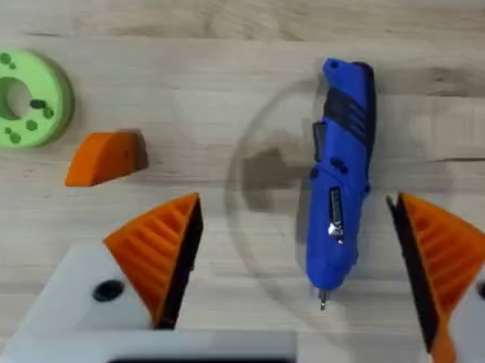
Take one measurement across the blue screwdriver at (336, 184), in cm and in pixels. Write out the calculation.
Actual size ~ 5.1 cm
Endpoints: (311, 182), (369, 187)
Size in the image = sqrt((369 - 311)**2 + (187 - 182)**2) = 58 px
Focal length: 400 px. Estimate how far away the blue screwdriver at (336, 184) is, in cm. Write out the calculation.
Distance = focal length * actual size / size in the image = 400 * 5.1 / 58 = 35.2 cm
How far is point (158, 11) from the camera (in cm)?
36.2
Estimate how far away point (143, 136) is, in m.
0.38
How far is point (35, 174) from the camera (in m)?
0.38
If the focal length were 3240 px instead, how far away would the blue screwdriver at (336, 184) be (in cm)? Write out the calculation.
Distance = focal length * actual size / size in the image = 3240 * 5.1 / 58 = 284.9 cm
